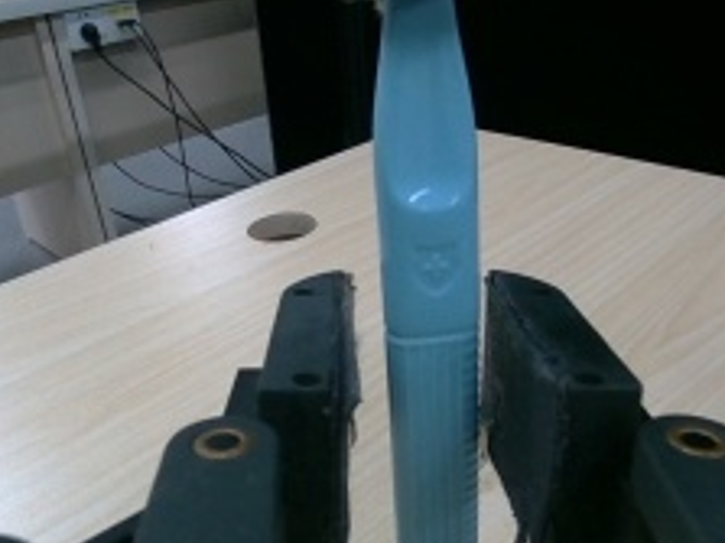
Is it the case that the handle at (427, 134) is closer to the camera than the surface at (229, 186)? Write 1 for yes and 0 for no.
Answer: 1
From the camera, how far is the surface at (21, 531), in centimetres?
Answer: 26.8cm.
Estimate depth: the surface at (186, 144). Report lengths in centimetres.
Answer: 171.6cm.
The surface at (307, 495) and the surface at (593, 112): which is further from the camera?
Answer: The surface at (593, 112).
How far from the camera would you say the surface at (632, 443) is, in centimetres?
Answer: 7.5cm.
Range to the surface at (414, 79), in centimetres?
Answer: 7.9cm.
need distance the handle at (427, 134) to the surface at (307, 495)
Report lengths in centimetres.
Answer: 4.3cm.
